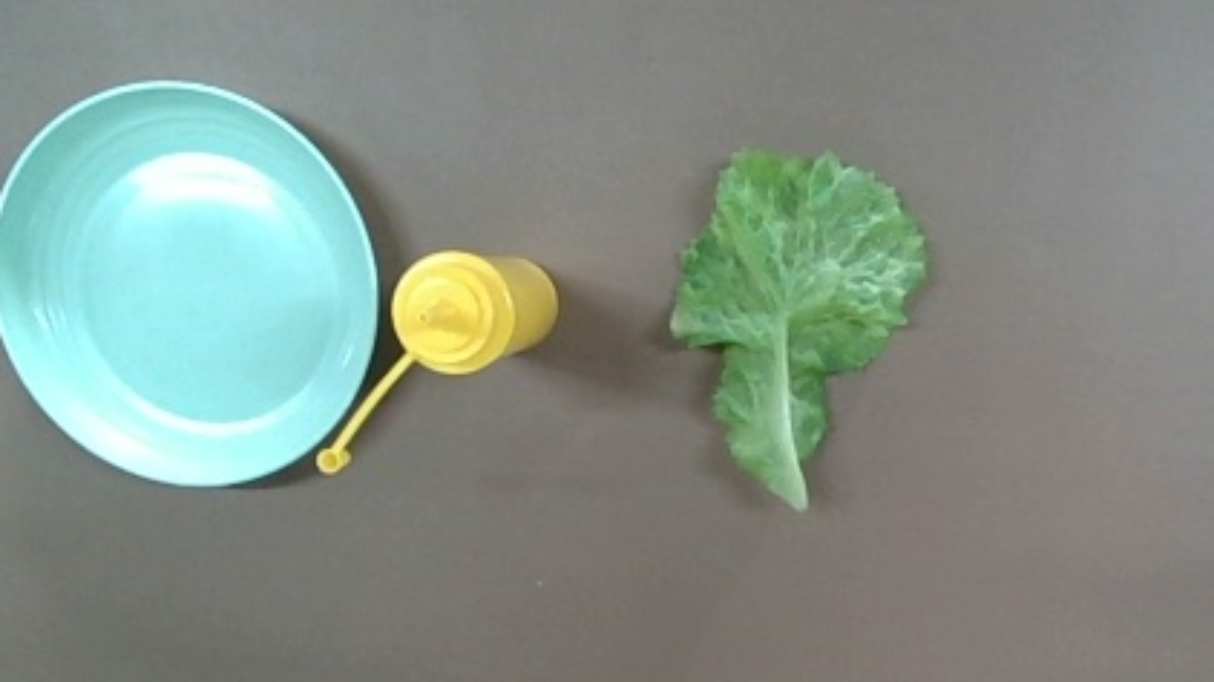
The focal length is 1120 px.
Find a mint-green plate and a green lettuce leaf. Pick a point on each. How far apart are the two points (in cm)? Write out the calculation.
Mint-green plate: pixel (182, 274), depth ≈ 57.3 cm
Green lettuce leaf: pixel (809, 257), depth ≈ 54.6 cm
Gap in the image plane ≈ 32.2 cm
Depth gap = 57.3 - 54.6 = 2.7 cm
Total distance = √(gap in the image plane² + depth gap²) = √(32.2² + 2.7²) = 32.3 cm
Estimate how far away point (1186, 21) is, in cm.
53.3
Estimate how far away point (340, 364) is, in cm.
56.7
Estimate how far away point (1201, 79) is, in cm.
53.8
